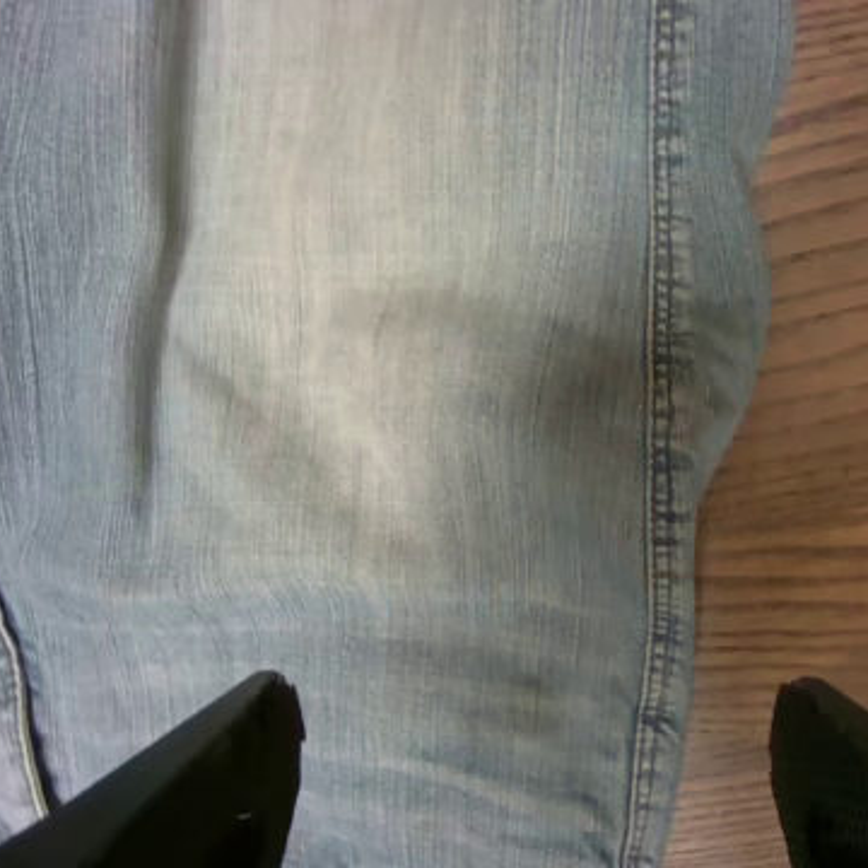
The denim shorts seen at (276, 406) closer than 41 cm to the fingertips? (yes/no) Yes
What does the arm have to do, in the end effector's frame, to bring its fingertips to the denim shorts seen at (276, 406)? Left by 8.3 cm / down by 2.6 cm / forward by 15.9 cm
